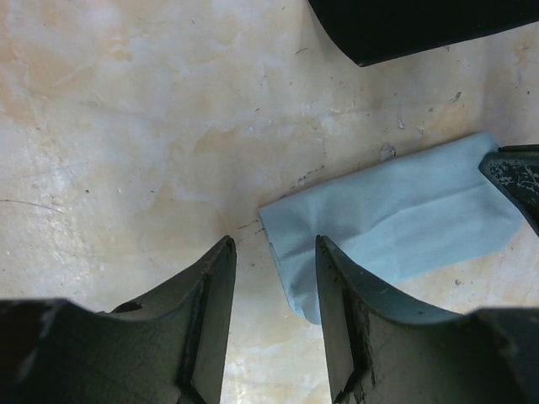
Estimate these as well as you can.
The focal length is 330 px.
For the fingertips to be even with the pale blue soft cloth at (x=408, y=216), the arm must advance 0.02 m.
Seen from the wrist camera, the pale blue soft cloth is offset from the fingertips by 0.07 m right.
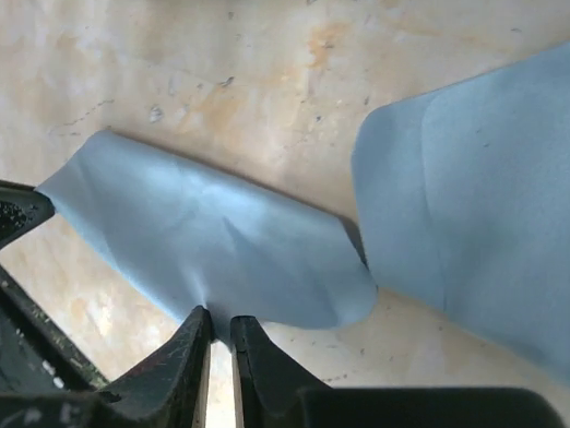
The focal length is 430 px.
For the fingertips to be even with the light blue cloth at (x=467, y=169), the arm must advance 0.01 m.
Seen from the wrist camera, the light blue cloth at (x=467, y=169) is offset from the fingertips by 0.07 m right.
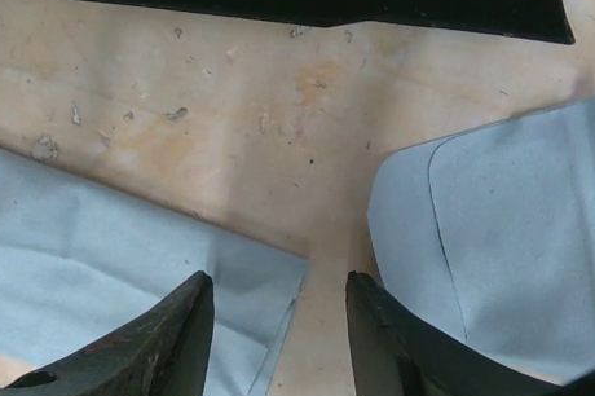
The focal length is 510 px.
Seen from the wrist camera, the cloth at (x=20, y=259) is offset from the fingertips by 0.08 m left.
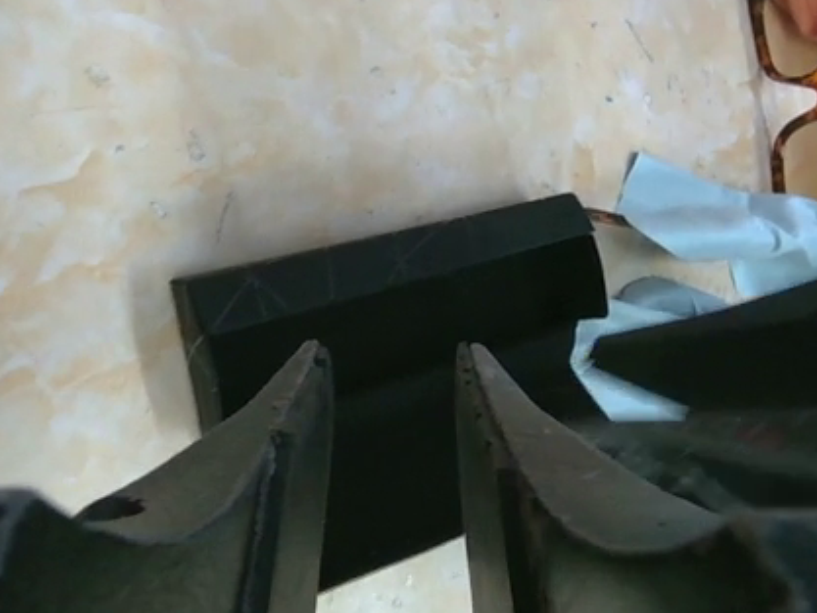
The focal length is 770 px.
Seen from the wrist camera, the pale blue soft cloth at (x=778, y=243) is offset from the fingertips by 0.18 m right.
